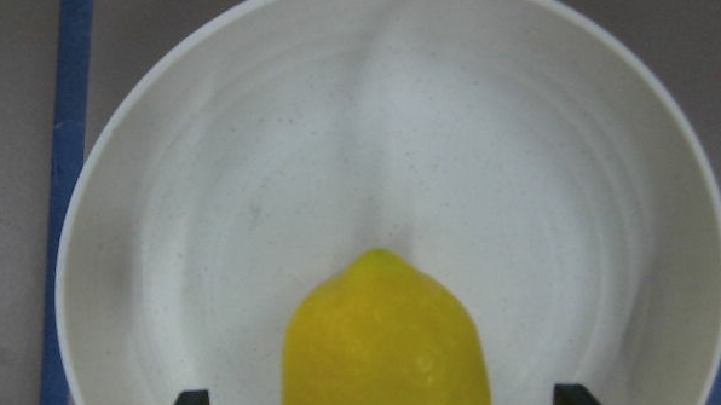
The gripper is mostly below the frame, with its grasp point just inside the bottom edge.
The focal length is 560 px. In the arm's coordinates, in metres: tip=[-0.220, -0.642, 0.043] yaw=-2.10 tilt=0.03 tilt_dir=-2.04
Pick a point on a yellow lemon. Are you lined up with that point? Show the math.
Yellow lemon: pixel (386, 389)
Going straight down, the gripper lands at: (377, 399)
Offset right in the picture ~ 0.000 m
Offset up in the picture ~ 0.013 m
Picture right, in the arm's axes = (cos(yaw), sin(yaw)) = (cos(-2.10), sin(-2.10)) = (-0.505, -0.863)
Picture up, in the arm's axes = (-sin(yaw), cos(yaw)) = (0.863, -0.505)
Move = offset right * picture right + offset up * picture up = 0.000 * (-0.505, -0.863) + 0.013 * (0.863, -0.505) = (0.011, -0.007) m
Target = tip + move = (-0.220, -0.642) + (0.011, -0.007) = (-0.209, -0.649) m
Length of the move = sqrt(0.011**2 + (-0.007)**2) = 0.013 m
Lined up (within 0.02 m)? 0.013 < 0.02, so yes
